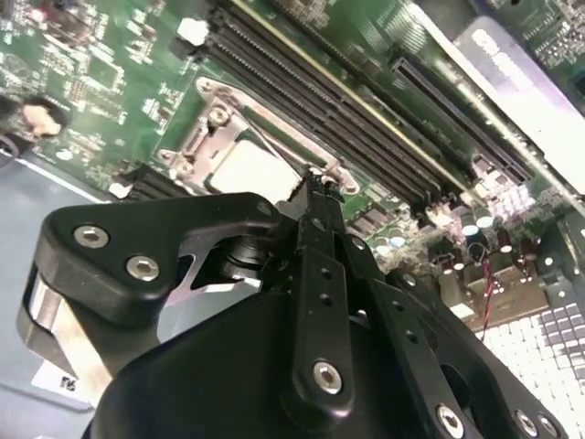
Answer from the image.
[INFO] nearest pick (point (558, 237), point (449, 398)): point (449, 398)
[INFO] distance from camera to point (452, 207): 18.1 cm
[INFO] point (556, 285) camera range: 19.5 cm
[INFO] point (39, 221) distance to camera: 21.5 cm
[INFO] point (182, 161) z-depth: 20.6 cm
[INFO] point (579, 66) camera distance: 14.0 cm
